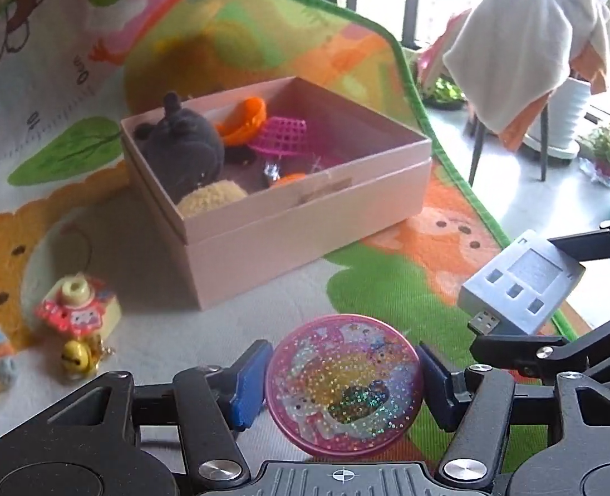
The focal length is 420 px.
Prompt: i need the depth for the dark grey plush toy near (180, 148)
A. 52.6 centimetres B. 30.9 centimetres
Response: B

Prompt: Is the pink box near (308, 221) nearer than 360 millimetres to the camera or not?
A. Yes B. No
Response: A

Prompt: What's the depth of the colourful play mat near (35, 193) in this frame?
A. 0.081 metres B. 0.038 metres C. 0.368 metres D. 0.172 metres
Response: C

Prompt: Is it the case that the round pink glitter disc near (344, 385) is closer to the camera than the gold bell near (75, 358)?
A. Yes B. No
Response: A

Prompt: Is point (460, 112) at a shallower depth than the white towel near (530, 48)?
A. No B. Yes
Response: A

